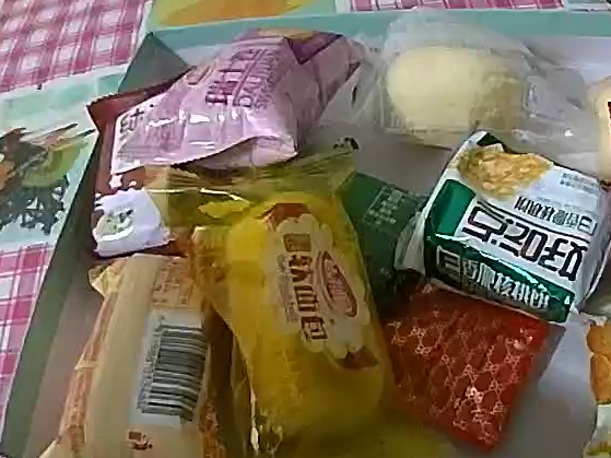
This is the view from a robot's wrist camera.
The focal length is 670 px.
Question: Which side of the image is free of the green-and-white pack, left or right? Answer in JSON.
Answer: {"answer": "left"}

Question: Panning which way, right or left, would be sensible if you want the green-and-white pack centred in the shot? Answer in JSON.
Answer: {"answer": "right"}

